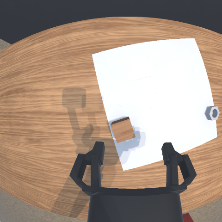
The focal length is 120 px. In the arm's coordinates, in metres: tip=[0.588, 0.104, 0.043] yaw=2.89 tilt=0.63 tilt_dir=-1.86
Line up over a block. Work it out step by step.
Block: pixel (122, 130)
Going straight down, the gripper lands at: (130, 131)
Offset right in the picture ≈ -0.013 m
Offset up in the picture ≈ 0.003 m
Picture right, in the arm's axes = (cos(yaw), sin(yaw)) = (cos(2.89), sin(2.89)) = (-0.969, 0.249)
Picture up, in the arm's axes = (-sin(yaw), cos(yaw)) = (-0.249, -0.969)
Move = offset right × picture right + offset up × picture up = -0.013 × (-0.969, 0.249) + 0.003 × (-0.249, -0.969) = (0.012, -0.006) m
Target = tip + move = (0.588, 0.104) + (0.012, -0.006) = (0.600, 0.098) m
Length of the move = √(0.012² + (-0.006)²) = 0.013 m
Lined up to begin with (within 0.02 m)? 0.013 < 0.02, so yes
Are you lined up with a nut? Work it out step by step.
Nut: pixel (215, 113)
Going straight down, the gripper lands at: (130, 131)
Offset right in the picture ≈ 0.212 m
Offset up in the picture ≈ 0.035 m
Picture right, in the arm's axes = (cos(yaw), sin(yaw)) = (cos(2.89), sin(2.89)) = (-0.969, 0.249)
Picture up, in the arm's axes = (-sin(yaw), cos(yaw)) = (-0.249, -0.969)
Move = offset right × picture right + offset up × picture up = 0.212 × (-0.969, 0.249) + 0.035 × (-0.249, -0.969) = (-0.214, 0.019) m
Target = tip + move = (0.588, 0.104) + (-0.214, 0.019) = (0.374, 0.123) m
Length of the move = √((-0.214)² + 0.019²) = 0.215 m
Lined up (within 0.02 m)? 0.215 ≥ 0.02, so no
